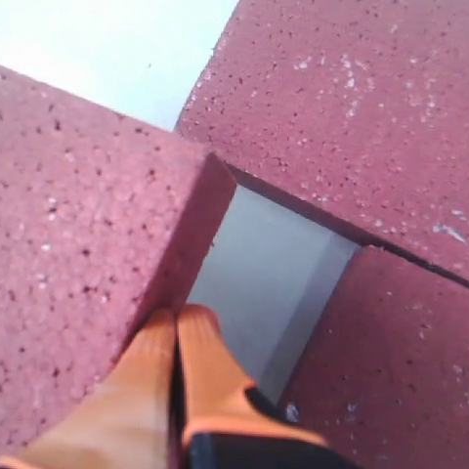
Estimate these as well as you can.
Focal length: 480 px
sideways offset the brick at (37, 219) vs gripper
33 mm left
